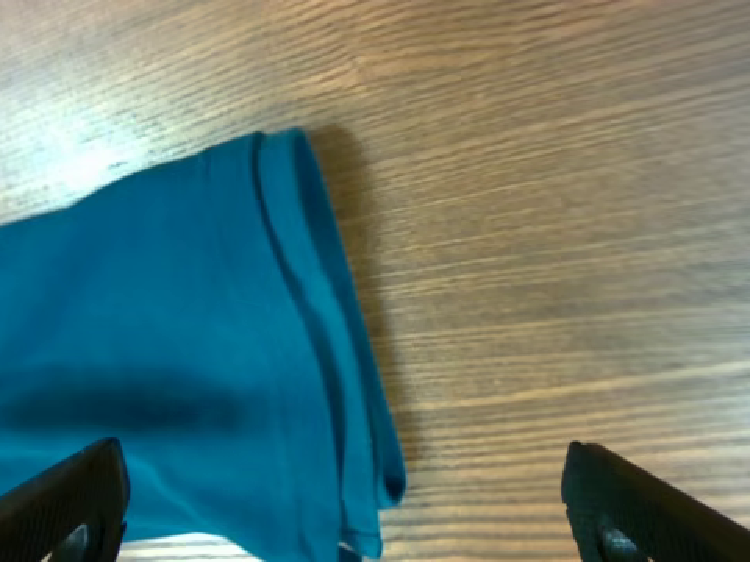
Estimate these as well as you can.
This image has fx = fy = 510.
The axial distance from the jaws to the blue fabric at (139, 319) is 4.6 inches.
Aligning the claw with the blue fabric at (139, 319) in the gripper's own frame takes 3.6 inches left and 1.3 inches down.
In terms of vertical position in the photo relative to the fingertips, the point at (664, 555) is further down.
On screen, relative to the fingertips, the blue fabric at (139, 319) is higher.
